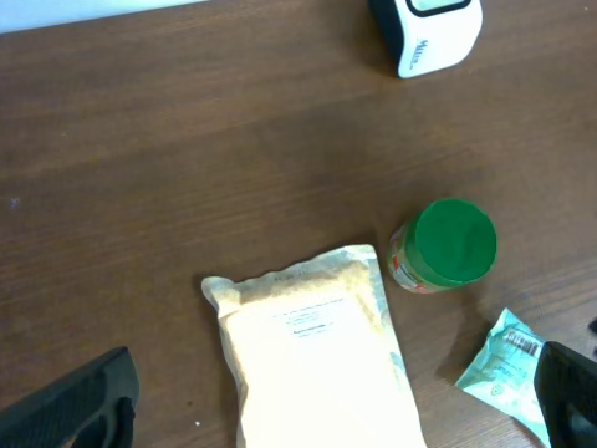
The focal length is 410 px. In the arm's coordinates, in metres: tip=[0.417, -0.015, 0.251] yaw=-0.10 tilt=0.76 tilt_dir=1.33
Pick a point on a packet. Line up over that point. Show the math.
Packet: at (309, 337)
Going straight down, the gripper lands at: (297, 353)
Gap right in the image ≈ 0.009 m
Gap up in the image ≈ 0.012 m
Image right, in the arm's axes = (cos(yaw), sin(yaw)) = (cos(-0.10), sin(-0.10)) = (0.995, -0.100)
Image up, in the arm's axes = (-sin(yaw), cos(yaw)) = (0.100, 0.995)
Move = gap right × image right + gap up × image up = 0.009 × (0.995, -0.100) + 0.012 × (0.100, 0.995) = (0.010, 0.011) m
Goal = tip + move = (0.417, -0.015) + (0.010, 0.011) = (0.427, -0.004) m
Length of the move = √(0.010² + 0.011²) = 0.015 m
Lined up already (within 0.02 m)? 0.015 < 0.02, so yes
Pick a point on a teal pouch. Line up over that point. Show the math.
Teal pouch: at (496, 380)
Going straight down, the gripper lands at: (297, 353)
Gap right in the image ≈ 0.161 m
Gap up in the image ≈ -0.020 m
Image right, in the arm's axes = (cos(yaw), sin(yaw)) = (cos(-0.10), sin(-0.10)) = (0.995, -0.100)
Image up, in the arm's axes = (-sin(yaw), cos(yaw)) = (0.100, 0.995)
Move = gap right × image right + gap up × image up = 0.161 × (0.995, -0.100) + (-0.020) × (0.100, 0.995) = (0.158, -0.036) m
Goal = tip + move = (0.417, -0.015) + (0.158, -0.036) = (0.575, -0.051) m
Length of the move = √(0.158² + (-0.036)²) = 0.162 m
Lined up already (within 0.02 m)? 0.162 ≥ 0.02, so no
